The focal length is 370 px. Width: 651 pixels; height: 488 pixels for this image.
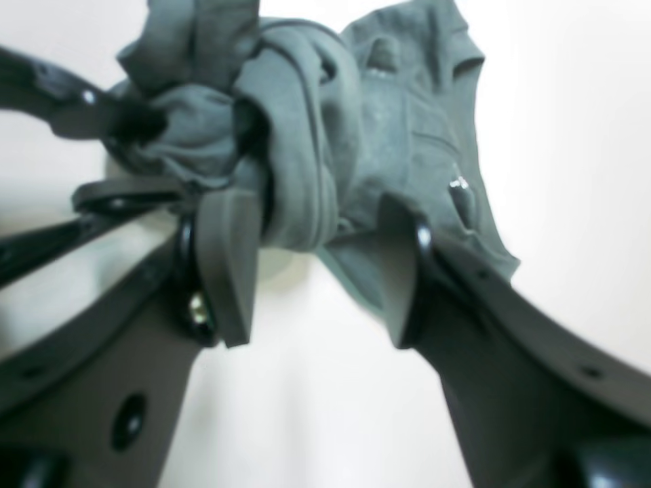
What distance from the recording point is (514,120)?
26.8cm

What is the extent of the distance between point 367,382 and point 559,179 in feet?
0.68

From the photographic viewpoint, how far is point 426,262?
0.284 ft

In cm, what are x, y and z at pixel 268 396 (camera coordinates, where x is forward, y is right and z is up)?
(24.4, -3.7, -10.0)

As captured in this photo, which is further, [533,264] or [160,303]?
[533,264]

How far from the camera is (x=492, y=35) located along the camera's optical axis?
25.9cm

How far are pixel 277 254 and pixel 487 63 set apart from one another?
0.643 ft

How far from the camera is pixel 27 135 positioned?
0.659ft

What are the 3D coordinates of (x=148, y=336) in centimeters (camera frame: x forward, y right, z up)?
(7.4, -3.6, -1.9)

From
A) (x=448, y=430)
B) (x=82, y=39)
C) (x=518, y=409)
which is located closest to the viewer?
(x=518, y=409)

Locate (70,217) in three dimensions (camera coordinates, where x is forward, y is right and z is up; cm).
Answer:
(20.9, -14.7, 1.5)

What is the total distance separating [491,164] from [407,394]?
0.17 m

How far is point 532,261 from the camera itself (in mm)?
281

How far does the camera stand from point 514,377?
0.202ft

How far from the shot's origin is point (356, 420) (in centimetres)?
25.9

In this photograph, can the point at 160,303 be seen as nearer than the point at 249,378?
Yes

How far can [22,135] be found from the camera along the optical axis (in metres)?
0.20

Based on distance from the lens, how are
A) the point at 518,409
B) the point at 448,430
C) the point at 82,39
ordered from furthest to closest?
1. the point at 448,430
2. the point at 82,39
3. the point at 518,409

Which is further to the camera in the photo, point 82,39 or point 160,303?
point 82,39

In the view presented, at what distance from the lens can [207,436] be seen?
0.24 meters

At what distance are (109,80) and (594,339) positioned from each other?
0.39 meters
